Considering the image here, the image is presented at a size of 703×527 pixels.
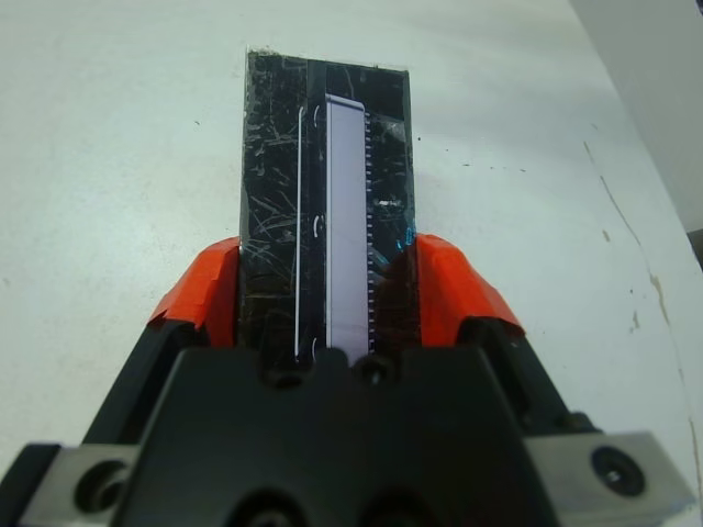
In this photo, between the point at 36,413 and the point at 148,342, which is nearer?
the point at 148,342

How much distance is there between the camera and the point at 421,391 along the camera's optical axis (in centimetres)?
5.4

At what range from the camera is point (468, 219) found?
0.182m

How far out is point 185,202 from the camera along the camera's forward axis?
0.519 ft

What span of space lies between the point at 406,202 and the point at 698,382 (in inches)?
7.12

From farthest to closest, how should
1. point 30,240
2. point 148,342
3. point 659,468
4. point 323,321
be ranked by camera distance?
point 30,240 → point 323,321 → point 148,342 → point 659,468

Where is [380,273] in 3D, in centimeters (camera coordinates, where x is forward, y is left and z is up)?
(11.2, -1.7, 0.1)

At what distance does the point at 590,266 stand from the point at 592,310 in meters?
0.027

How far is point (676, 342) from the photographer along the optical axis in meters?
0.167

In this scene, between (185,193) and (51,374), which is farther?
(185,193)

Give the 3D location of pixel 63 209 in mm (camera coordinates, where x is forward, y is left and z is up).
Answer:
(147, 120, 30)

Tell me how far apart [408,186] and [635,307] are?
0.152m

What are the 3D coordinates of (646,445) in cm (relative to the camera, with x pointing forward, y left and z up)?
(5.0, -5.0, -2.7)

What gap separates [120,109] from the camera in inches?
6.96

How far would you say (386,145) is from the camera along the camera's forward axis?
0.123 m

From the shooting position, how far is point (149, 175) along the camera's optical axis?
16.2 centimetres

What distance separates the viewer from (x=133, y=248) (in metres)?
0.144

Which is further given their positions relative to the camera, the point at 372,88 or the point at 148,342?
the point at 372,88

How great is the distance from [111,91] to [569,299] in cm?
26.9

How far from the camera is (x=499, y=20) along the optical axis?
290 millimetres

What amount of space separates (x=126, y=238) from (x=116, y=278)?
1.9 cm

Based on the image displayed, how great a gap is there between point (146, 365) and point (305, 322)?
4.6 centimetres

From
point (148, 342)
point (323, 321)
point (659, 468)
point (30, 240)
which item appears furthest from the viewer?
point (30, 240)
